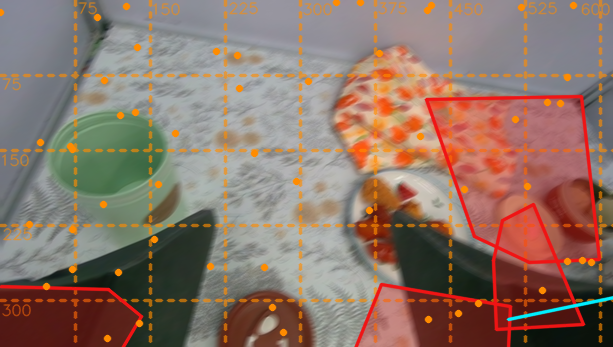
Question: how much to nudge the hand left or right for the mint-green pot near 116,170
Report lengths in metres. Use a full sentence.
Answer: The left/right gap between the gripper fingers and the mint-green pot near 116,170 measures 0.244 metres left.

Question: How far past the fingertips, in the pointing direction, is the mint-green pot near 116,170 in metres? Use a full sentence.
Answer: Along the tool axis, the mint-green pot near 116,170 sits beyond the tool tip by 0.178 metres.

